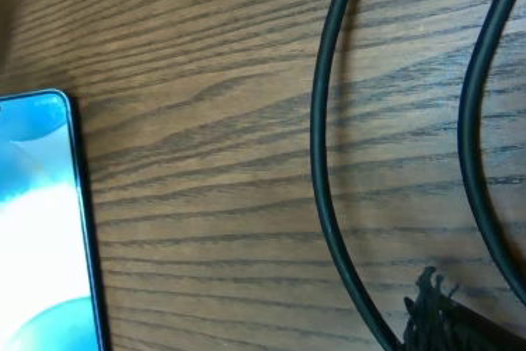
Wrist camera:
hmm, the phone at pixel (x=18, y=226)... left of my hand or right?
left
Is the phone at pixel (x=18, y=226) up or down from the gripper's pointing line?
down
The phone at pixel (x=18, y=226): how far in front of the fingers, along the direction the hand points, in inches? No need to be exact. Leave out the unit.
4
